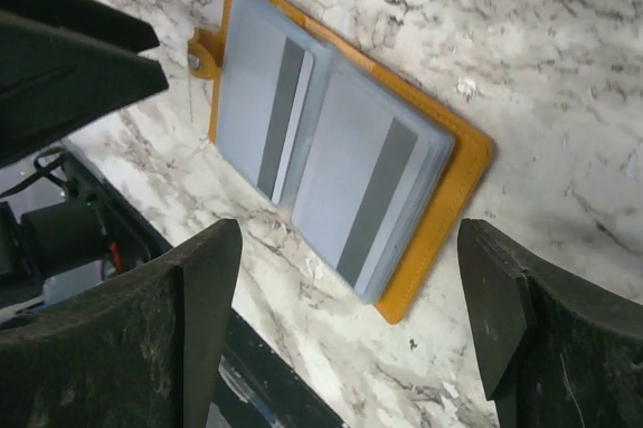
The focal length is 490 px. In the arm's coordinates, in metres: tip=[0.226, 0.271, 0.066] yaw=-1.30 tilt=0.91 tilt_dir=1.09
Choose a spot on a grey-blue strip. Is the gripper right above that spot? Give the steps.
Grey-blue strip: pixel (399, 138)
Where the gripper would land: (438, 190)
Gap right in the picture ≈ -0.016 m
Gap up in the picture ≈ 0.018 m
Picture right, in the arm's axes = (cos(yaw), sin(yaw)) = (cos(-1.30), sin(-1.30)) = (0.267, -0.964)
Picture up, in the arm's axes = (-sin(yaw), cos(yaw)) = (0.964, 0.267)
Move = gap right * picture right + gap up * picture up = -0.016 * (0.267, -0.964) + 0.018 * (0.964, 0.267) = (0.013, 0.020) m
New position = tip + move = (0.226, 0.271) + (0.013, 0.020) = (0.239, 0.291) m
Distance to move = sqrt(0.013^2 + 0.020^2) = 0.024 m
Lined up (within 0.02 m)? 0.024 >= 0.02, so no
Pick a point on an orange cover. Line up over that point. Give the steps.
Orange cover: pixel (472, 153)
Where the gripper would land: (438, 190)
Gap right in the picture ≈ 0.013 m
Gap up in the picture ≈ 0.016 m
Picture right, in the arm's axes = (cos(yaw), sin(yaw)) = (cos(-1.30), sin(-1.30)) = (0.267, -0.964)
Picture up, in the arm's axes = (-sin(yaw), cos(yaw)) = (0.964, 0.267)
Move = gap right * picture right + gap up * picture up = 0.013 * (0.267, -0.964) + 0.016 * (0.964, 0.267) = (0.019, -0.008) m
New position = tip + move = (0.226, 0.271) + (0.019, -0.008) = (0.245, 0.263) m
Distance to move = sqrt(0.019^2 + (-0.008)^2) = 0.021 m
Lined up before the move (within 0.02 m)? 0.021 >= 0.02, so no
